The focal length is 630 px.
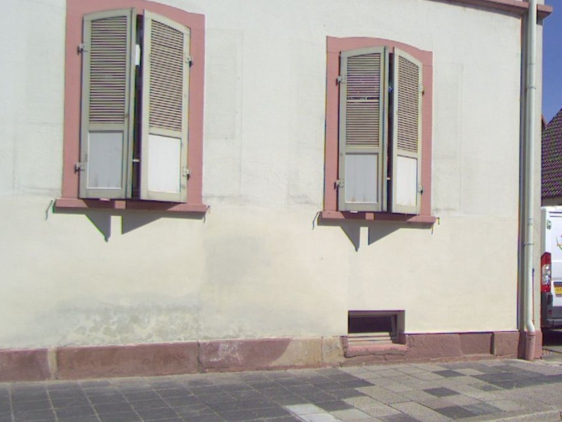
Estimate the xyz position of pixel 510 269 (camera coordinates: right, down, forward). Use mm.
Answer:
(3047, 744, 8067)

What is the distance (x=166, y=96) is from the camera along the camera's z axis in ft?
22.2

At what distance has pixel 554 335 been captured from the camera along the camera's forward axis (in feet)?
33.7

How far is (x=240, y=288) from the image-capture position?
23.1 ft

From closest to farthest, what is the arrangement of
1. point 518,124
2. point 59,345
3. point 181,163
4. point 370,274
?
point 59,345, point 181,163, point 370,274, point 518,124

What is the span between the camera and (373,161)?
7.32 metres

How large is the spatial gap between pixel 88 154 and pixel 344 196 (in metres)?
2.83

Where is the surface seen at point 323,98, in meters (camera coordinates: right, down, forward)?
(0.51, -1.27, 7.44)

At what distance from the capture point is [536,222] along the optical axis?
9.61 meters

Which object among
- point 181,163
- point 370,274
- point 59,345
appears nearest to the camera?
point 59,345

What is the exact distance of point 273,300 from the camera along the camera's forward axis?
7151mm

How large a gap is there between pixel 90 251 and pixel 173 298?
3.20ft

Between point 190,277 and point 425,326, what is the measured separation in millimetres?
2985

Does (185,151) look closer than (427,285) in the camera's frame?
Yes

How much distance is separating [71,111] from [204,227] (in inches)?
69.2

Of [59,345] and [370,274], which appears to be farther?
[370,274]

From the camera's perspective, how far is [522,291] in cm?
800

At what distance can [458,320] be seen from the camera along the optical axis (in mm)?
7837

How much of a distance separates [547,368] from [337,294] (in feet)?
8.64

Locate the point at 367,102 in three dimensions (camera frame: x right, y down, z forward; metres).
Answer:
(1.03, -1.22, 7.36)

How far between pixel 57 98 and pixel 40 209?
110 centimetres

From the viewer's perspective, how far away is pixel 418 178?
7.71 m

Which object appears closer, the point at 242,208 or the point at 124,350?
the point at 124,350
